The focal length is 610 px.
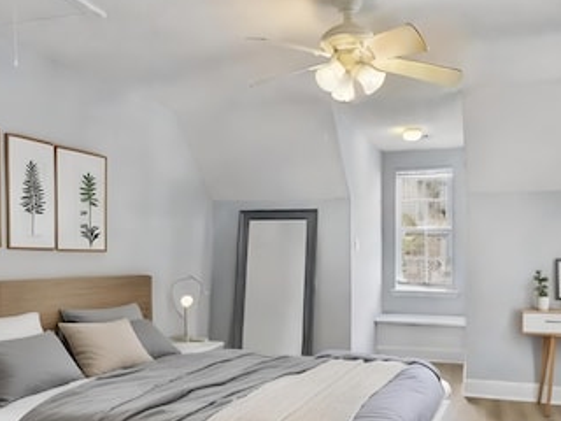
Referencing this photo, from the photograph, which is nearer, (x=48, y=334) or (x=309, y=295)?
(x=48, y=334)

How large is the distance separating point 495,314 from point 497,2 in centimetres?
298

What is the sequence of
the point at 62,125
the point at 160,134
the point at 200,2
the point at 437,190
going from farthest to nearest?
the point at 437,190
the point at 160,134
the point at 62,125
the point at 200,2

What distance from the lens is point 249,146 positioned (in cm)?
555

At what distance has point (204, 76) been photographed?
4.42 metres

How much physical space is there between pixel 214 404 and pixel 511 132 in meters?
3.37

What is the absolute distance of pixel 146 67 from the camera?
4.23 metres

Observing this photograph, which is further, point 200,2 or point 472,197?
point 472,197

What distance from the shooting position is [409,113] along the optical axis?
211 inches

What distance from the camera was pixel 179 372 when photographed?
3.33 m

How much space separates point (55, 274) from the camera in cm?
403

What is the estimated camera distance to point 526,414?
182 inches

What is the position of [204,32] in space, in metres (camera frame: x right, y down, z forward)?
(-0.42, -0.99, 3.57)

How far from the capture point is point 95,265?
14.4 feet

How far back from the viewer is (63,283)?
397 centimetres

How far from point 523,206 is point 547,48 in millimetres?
1832

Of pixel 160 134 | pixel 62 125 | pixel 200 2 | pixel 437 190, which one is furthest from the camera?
pixel 437 190

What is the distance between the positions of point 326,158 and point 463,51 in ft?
6.27

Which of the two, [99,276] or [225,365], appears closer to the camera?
[225,365]

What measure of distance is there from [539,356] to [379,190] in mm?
2918

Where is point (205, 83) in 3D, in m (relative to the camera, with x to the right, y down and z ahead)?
(-0.53, -0.91, 4.58)

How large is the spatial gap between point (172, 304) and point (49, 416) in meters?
2.77

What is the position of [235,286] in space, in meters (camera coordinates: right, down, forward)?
(-0.43, 0.74, 5.91)
